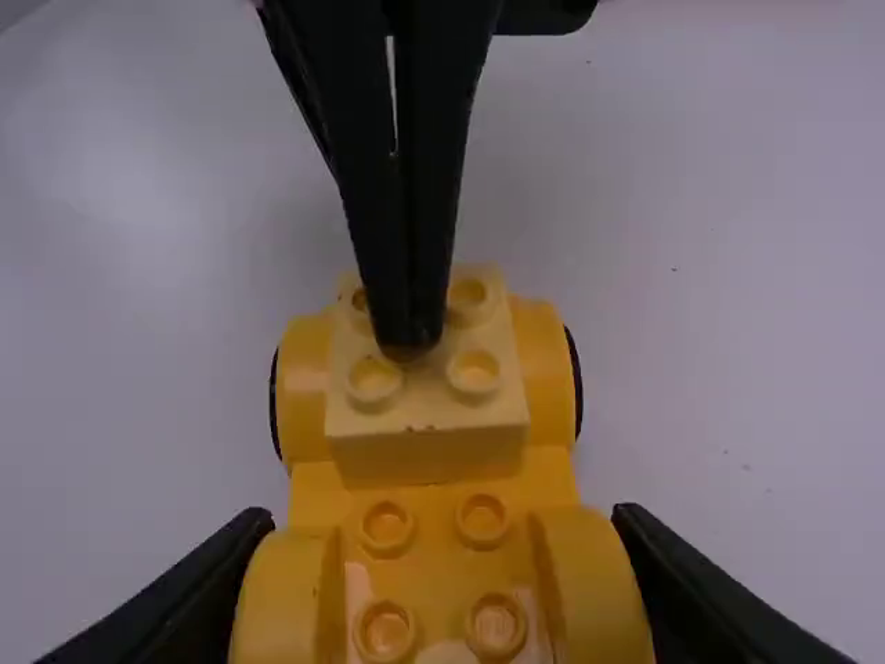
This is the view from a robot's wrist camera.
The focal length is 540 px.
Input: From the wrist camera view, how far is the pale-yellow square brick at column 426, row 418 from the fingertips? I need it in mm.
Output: 23 millimetres
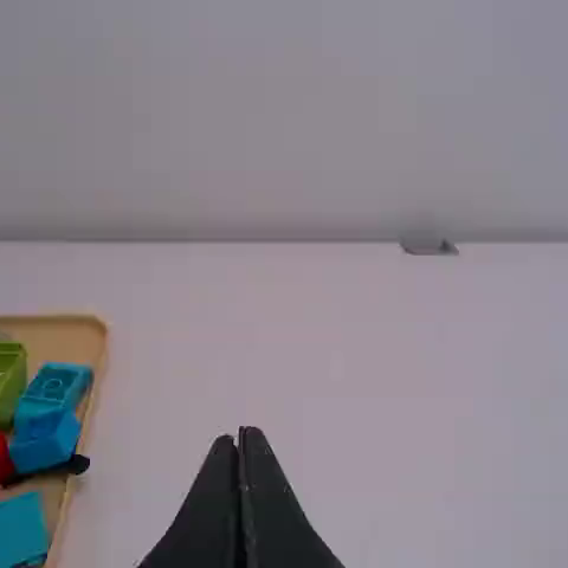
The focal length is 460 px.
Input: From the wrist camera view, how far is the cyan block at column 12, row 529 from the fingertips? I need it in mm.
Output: 208 millimetres
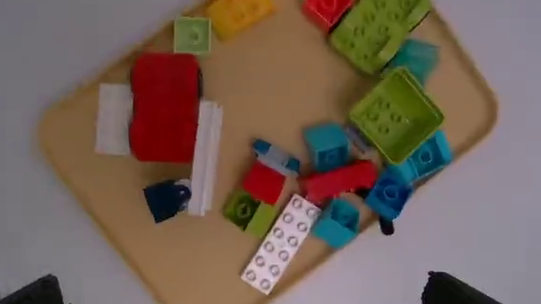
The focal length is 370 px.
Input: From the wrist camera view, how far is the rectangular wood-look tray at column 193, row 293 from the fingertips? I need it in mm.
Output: 284 millimetres
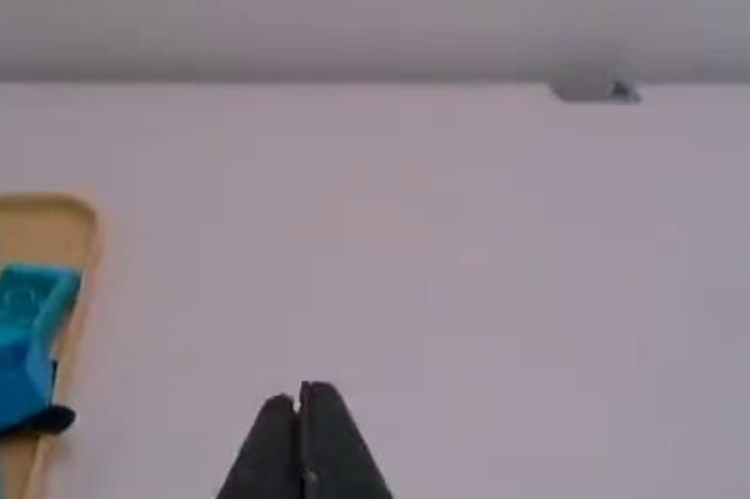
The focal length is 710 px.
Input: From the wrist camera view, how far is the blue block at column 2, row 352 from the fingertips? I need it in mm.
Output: 243 millimetres
